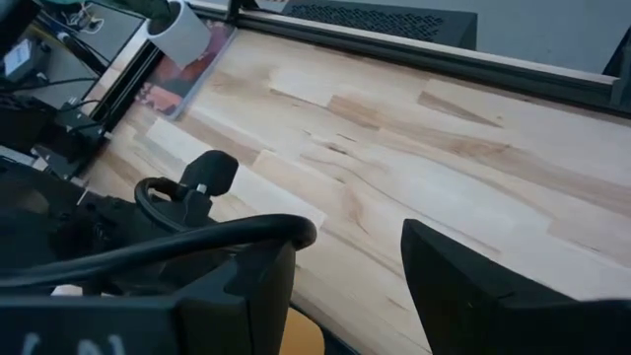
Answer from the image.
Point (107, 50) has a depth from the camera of 270.6 cm.
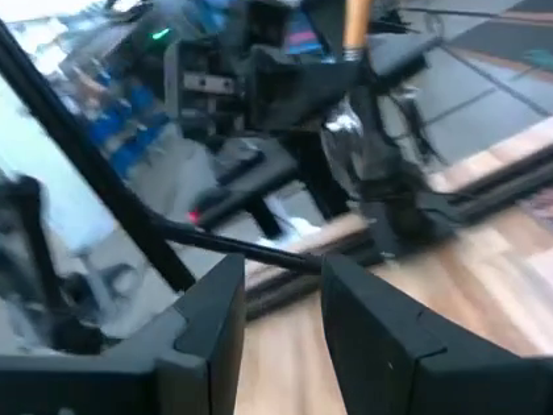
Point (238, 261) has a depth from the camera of 9.7 cm.
